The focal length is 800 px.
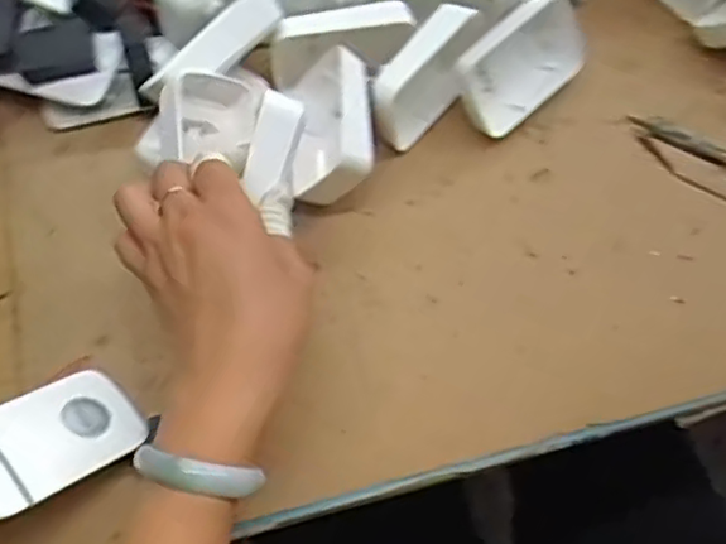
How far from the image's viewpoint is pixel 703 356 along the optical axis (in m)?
0.497

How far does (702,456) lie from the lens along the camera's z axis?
0.556 meters

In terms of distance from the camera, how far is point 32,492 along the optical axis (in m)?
0.392

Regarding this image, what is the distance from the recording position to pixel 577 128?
549mm

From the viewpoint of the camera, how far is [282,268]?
389mm

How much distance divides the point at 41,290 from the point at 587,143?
36.5 cm

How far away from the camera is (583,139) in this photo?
21.49 inches

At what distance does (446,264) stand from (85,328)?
222mm

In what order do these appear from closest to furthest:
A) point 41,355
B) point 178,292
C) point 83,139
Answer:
1. point 178,292
2. point 41,355
3. point 83,139

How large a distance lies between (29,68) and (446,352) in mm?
323

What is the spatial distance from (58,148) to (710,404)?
43.8 centimetres

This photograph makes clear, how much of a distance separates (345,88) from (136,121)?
0.141 m

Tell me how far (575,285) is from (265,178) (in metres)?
0.204

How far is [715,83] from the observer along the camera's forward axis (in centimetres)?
58.1

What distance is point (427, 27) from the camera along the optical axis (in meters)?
0.508

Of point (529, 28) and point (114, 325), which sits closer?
point (114, 325)

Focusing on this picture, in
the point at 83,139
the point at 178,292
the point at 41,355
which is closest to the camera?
the point at 178,292

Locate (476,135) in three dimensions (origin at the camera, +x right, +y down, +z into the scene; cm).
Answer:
(7.5, -9.0, 53.0)

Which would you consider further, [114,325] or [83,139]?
[83,139]

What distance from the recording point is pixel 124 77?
526mm

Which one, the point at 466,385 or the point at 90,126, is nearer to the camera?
the point at 466,385

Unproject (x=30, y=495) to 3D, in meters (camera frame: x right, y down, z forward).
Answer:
(-0.164, 0.110, 0.392)

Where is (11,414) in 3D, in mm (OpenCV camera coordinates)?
(-184, 75, 417)
